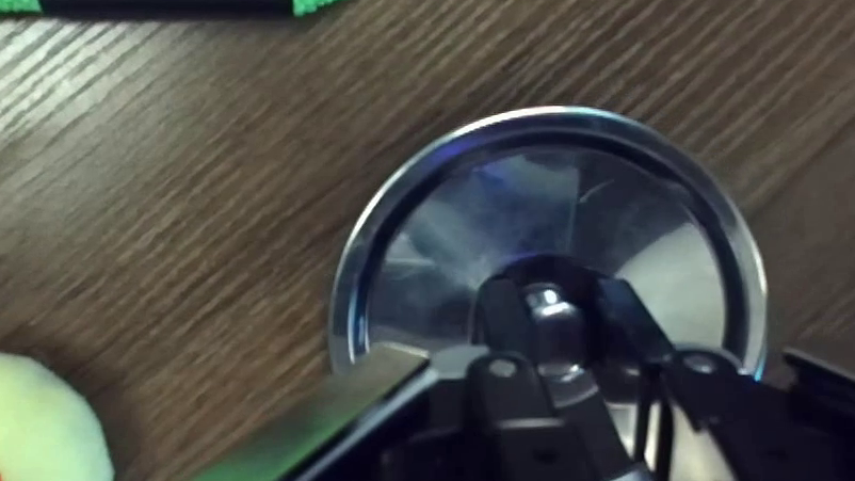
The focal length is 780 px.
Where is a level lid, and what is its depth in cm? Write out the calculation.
Pixel: (548, 194)
Edges: (349, 238), (756, 243)
Apparent size = √((756 − 349)² + (243 − 238)²) = 407 px
Actual size ≈ 9.5 cm
Depth = focal length × actual size ÷ apparent size = 780 × 9.5 ÷ 407 = 18.2 cm
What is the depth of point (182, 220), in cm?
17.2
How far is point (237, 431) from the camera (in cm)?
18.2
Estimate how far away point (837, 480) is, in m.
0.091
